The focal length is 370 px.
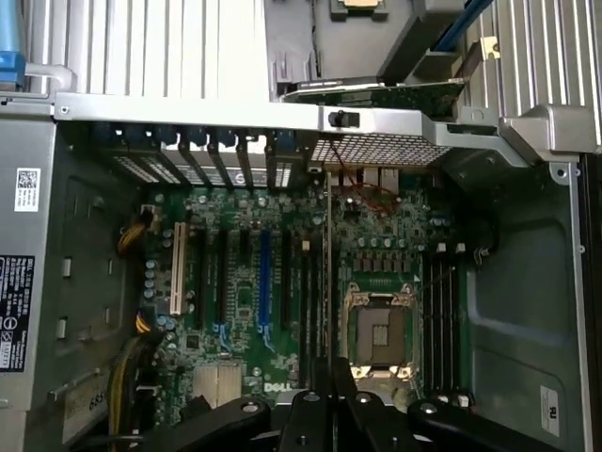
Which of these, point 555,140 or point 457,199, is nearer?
point 555,140

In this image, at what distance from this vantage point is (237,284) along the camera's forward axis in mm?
364

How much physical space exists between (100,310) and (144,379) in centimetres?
9.9

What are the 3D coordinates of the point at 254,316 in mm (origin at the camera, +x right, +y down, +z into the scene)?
(-45, 84, 362)

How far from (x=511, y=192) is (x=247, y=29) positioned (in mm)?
320

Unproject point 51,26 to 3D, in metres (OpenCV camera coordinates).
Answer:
(-0.265, -0.217, 0.390)

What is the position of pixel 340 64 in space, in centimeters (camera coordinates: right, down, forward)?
(4.4, -18.2, 40.4)

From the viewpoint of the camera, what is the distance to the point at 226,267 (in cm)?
36.1

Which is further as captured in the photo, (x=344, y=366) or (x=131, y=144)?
(x=131, y=144)

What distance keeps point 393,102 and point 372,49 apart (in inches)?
4.28

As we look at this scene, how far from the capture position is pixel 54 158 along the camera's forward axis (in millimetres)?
218

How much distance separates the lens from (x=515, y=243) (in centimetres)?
31.4

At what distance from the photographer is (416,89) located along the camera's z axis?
12.70 inches

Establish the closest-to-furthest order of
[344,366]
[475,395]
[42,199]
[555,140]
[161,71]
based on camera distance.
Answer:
[344,366] < [42,199] < [555,140] < [475,395] < [161,71]

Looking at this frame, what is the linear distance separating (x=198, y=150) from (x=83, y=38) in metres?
0.253

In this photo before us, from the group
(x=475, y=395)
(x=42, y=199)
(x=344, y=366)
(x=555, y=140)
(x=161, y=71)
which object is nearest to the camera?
(x=344, y=366)

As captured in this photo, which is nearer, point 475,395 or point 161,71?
point 475,395

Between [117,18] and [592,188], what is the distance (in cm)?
46.7

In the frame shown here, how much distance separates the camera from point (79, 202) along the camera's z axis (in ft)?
0.814

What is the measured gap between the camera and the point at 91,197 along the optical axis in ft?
0.872

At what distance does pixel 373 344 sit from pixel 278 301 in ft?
0.340

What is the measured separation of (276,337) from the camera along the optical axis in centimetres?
36.2

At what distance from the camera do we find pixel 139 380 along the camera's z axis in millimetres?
343
